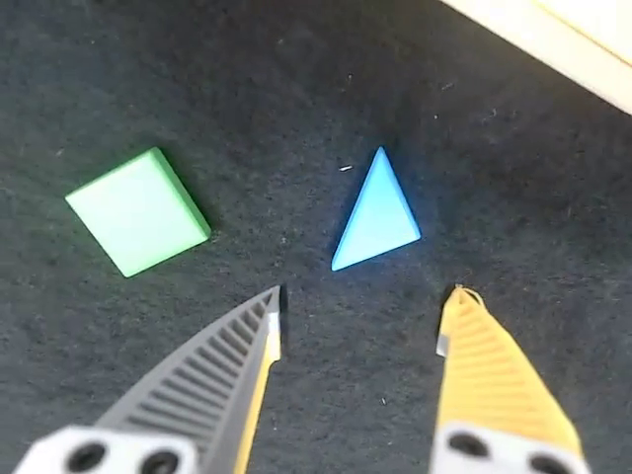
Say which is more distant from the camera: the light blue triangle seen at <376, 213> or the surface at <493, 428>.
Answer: the light blue triangle seen at <376, 213>
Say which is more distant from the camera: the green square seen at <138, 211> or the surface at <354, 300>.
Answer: the surface at <354, 300>
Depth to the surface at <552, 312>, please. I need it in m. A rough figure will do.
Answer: approximately 0.18 m
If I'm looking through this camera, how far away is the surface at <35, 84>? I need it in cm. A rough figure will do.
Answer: approximately 15 cm
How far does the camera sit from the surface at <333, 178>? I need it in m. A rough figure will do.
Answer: approximately 0.16 m
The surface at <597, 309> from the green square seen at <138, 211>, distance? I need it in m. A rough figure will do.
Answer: approximately 0.18 m
